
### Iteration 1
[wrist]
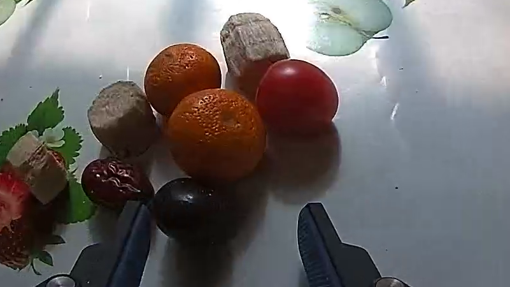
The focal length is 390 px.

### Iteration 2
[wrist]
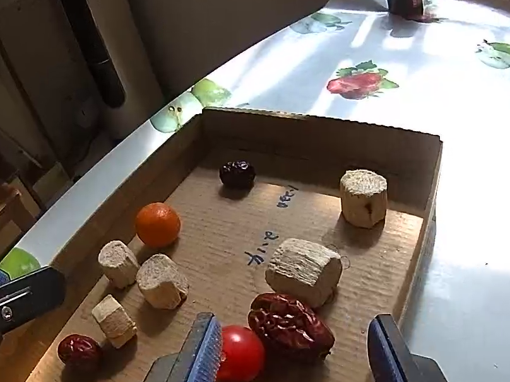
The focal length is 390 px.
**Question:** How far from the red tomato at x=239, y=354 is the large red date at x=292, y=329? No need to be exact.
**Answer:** About 3 cm apart.

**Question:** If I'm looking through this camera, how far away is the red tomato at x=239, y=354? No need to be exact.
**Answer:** Its depth is about 16 cm.

